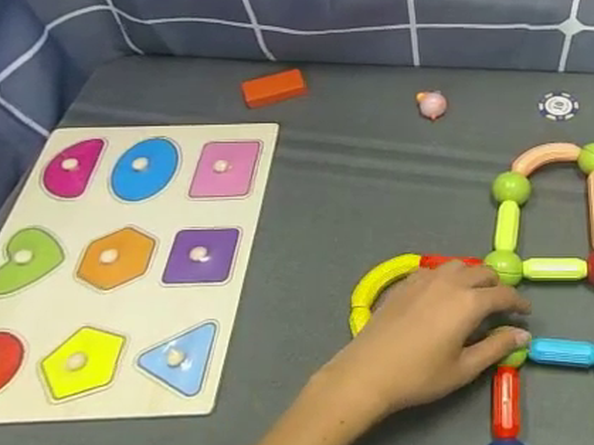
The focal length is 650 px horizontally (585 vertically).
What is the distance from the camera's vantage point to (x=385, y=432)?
19.73 inches

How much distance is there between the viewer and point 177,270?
0.614 m

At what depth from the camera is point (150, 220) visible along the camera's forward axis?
2.132 ft

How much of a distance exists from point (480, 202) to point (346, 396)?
238 millimetres

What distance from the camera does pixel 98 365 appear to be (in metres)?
0.584

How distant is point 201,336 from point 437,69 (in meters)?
0.360

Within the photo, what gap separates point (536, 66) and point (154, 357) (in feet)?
1.500

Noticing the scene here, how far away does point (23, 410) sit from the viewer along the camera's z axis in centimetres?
58.3

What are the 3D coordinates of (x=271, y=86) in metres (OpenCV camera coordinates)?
(-0.028, -0.156, 0.704)

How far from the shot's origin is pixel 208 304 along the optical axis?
1.935 feet

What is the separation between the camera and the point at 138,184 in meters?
0.674

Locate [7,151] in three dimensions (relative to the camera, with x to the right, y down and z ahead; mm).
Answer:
(-260, -79, 712)

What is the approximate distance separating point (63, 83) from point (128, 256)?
260mm

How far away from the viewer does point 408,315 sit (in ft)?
1.438

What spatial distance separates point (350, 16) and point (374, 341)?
14.01 inches

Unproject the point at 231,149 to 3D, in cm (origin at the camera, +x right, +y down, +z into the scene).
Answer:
(-6.1, -7.9, 67.2)

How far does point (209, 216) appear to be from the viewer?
0.637m

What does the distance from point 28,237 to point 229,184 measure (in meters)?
0.173
